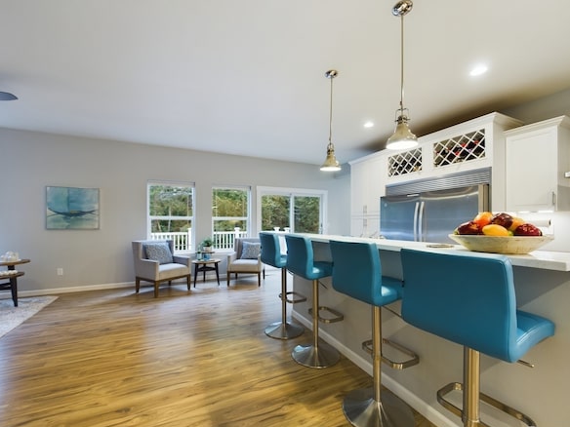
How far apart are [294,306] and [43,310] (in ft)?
11.1

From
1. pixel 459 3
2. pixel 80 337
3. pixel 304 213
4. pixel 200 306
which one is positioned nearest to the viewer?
pixel 459 3

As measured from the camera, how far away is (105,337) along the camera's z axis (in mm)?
2746

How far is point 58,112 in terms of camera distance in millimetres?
3493

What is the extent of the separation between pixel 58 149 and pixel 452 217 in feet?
19.9

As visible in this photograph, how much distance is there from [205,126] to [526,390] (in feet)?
13.8

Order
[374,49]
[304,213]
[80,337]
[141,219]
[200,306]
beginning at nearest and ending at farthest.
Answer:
[374,49], [80,337], [200,306], [141,219], [304,213]

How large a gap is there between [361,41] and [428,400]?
2.58m

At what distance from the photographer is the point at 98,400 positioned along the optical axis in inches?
70.3

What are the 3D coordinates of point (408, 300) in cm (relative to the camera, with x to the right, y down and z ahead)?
(58, 41, 119)

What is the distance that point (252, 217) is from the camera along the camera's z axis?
587 centimetres

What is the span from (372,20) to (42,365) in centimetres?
379

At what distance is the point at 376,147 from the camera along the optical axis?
196 inches

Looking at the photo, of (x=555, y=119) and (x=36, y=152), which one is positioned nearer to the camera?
(x=555, y=119)

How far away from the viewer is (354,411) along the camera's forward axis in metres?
1.62

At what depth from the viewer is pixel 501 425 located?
122 cm

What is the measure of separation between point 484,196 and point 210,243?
444 centimetres

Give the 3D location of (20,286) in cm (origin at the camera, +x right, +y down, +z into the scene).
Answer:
(-424, 117, 423)

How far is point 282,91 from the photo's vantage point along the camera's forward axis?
2889 millimetres

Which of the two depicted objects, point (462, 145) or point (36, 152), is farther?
point (36, 152)

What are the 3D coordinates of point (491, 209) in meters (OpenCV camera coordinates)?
(2.31, -0.05, 2.87)

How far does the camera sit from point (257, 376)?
203 centimetres

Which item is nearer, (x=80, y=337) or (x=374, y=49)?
(x=374, y=49)
